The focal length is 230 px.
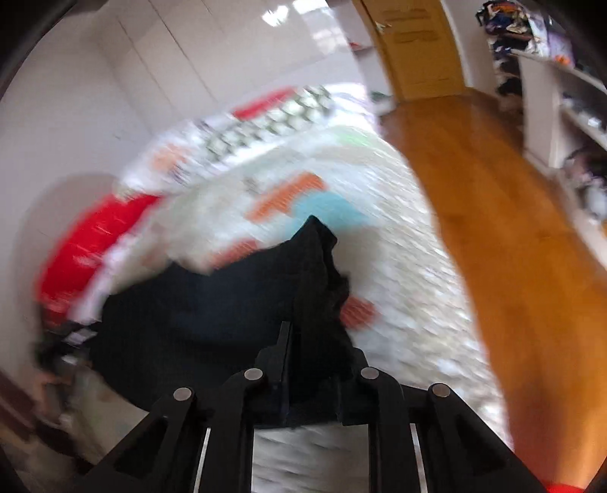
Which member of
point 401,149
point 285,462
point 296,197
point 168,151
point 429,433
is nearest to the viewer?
point 429,433

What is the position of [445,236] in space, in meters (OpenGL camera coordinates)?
(0.534, 0.124, -0.765)

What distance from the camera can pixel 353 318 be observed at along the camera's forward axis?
17.6 cm

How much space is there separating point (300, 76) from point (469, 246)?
1813mm

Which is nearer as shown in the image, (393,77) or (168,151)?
(168,151)

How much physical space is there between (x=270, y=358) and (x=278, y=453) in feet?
0.311

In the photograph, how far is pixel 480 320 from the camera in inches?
20.92

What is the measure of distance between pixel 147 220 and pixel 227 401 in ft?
2.750

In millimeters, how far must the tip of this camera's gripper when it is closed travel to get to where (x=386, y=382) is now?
64

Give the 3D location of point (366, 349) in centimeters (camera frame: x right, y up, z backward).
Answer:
(4.4, -5.8, -15.8)

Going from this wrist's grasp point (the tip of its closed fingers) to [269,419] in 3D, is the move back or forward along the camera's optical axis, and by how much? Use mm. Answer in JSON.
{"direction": "back", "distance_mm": 64}

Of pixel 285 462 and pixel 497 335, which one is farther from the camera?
pixel 497 335

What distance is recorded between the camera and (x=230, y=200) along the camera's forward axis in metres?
0.407

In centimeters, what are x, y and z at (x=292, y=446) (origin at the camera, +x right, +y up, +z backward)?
(-0.8, -11.9, -12.3)

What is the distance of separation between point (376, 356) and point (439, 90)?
9.699 ft

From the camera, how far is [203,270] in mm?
295

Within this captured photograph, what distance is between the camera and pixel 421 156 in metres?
1.158

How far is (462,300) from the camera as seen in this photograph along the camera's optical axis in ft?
0.599

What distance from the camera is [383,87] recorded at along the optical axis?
1833 mm

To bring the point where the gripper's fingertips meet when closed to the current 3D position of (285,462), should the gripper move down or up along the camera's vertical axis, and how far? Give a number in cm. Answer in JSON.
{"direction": "down", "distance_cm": 9.3}

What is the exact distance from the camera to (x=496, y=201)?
743 mm

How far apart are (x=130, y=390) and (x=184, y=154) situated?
77.6cm

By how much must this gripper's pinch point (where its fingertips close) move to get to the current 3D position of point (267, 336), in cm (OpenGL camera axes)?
(-3.1, -1.9, -5.5)

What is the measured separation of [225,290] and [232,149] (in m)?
0.541

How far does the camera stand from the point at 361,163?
328mm

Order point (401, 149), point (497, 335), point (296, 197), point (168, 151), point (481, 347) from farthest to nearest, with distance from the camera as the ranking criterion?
point (401, 149), point (168, 151), point (497, 335), point (296, 197), point (481, 347)
